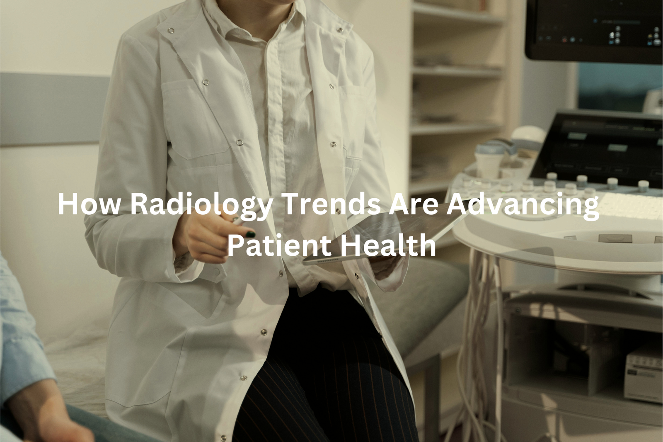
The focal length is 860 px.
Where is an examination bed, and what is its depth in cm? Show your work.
Pixel: (403, 314)
Edges: (55, 370), (459, 317)
Span in pixels = sqrt((459 - 55)^2 + (370 - 317)^2) = 407 px
Physical span ≈ 84.2 cm
Distance = focal length * physical span / span in pixels = 860 * 84.2 / 407 = 177.9 cm
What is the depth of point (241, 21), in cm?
128.7
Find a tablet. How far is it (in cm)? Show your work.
Pixel: (390, 233)
Edges: (304, 258), (466, 212)
Span in pixels = sqrt((466 - 304)^2 + (258 - 212)^2) = 168 px
Physical span ≈ 22.6 cm
Distance = focal length * physical span / span in pixels = 860 * 22.6 / 168 = 115.7 cm
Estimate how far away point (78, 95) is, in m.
1.648
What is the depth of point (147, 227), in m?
1.136
